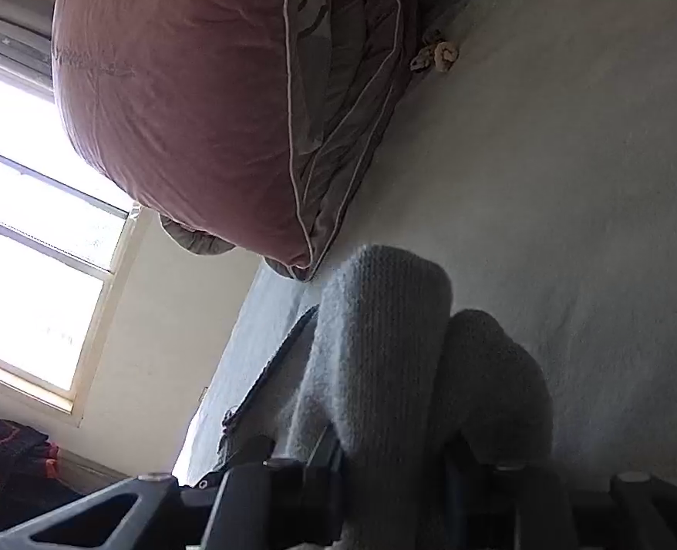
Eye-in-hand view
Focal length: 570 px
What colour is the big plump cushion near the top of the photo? The big cushion is a dusty pink.
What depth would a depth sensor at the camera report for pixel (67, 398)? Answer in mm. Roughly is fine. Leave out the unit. 2562
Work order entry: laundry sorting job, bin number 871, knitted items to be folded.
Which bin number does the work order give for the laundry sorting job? The work order gives bin number 871.
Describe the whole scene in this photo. The camera looks across a pale bed-like surface in a room with a bright window on the left. A grey knitted item is held at the gripper in front, and a stack of plump cushions sits farther back. Some dark clothing-like fabric lies in the lower left corner.
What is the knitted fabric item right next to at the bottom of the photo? The black gripper
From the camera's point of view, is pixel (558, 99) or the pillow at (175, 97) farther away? pillow at (175, 97)
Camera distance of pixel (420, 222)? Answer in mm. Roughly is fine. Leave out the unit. 439
